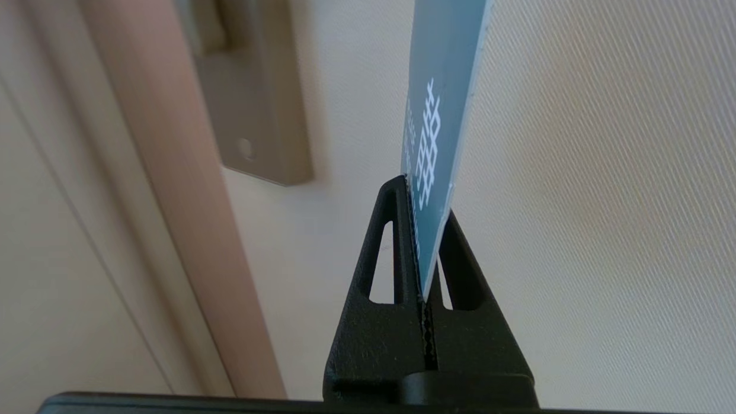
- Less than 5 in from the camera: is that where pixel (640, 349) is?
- no
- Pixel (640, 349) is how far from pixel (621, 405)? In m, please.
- 0.041 m
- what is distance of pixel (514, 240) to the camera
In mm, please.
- 173 mm
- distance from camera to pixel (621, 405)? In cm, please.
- 18.0 cm
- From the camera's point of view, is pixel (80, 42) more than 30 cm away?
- yes
